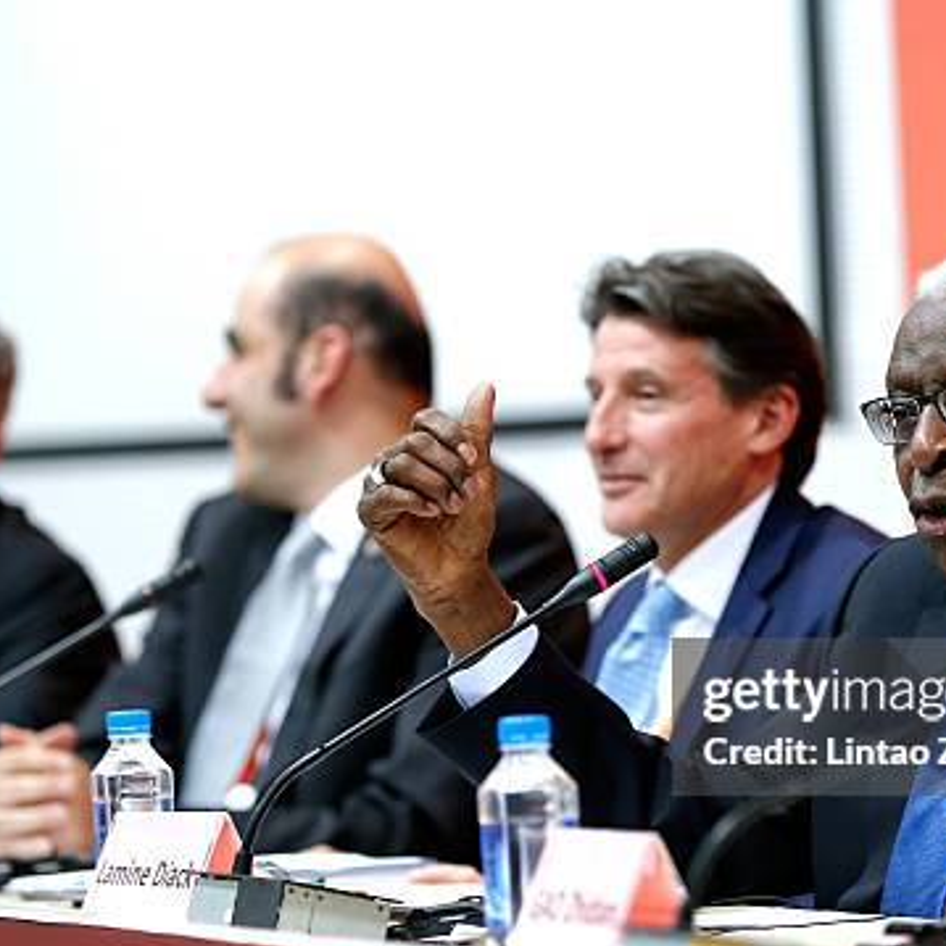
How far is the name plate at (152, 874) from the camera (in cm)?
480.1
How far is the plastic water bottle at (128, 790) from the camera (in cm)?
592.2
